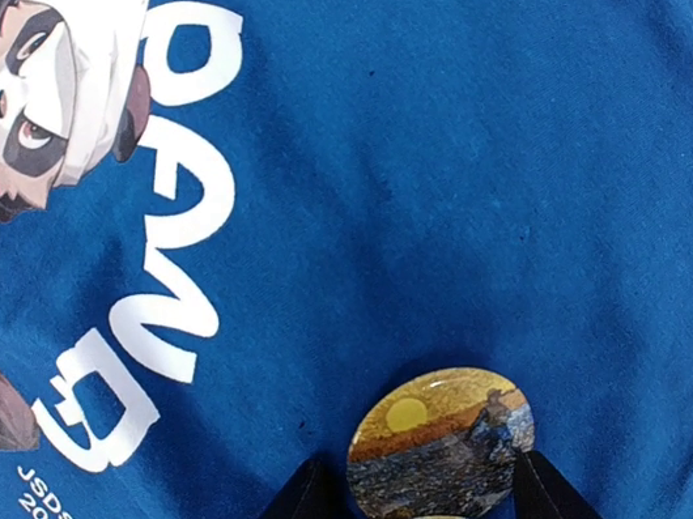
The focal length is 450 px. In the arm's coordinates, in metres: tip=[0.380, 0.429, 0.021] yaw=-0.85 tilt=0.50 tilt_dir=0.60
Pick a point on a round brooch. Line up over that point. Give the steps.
Round brooch: pixel (442, 443)
Spot straight below the gripper: (417, 473)
Error right in the picture ~ 0.005 m
Error up in the picture ~ 0.010 m
Picture right, in the arm's axes = (cos(yaw), sin(yaw)) = (cos(-0.85), sin(-0.85)) = (0.660, -0.751)
Picture up, in the arm's axes = (-sin(yaw), cos(yaw)) = (0.751, 0.660)
Move = error right * picture right + error up * picture up = 0.005 * (0.660, -0.751) + 0.010 * (0.751, 0.660) = (0.011, 0.003) m
New position = tip + move = (0.380, 0.429) + (0.011, 0.003) = (0.391, 0.432) m
Length of the move = sqrt(0.011**2 + 0.003**2) = 0.011 m
Lined up before moving (within 0.02 m)? 0.011 < 0.02, so yes
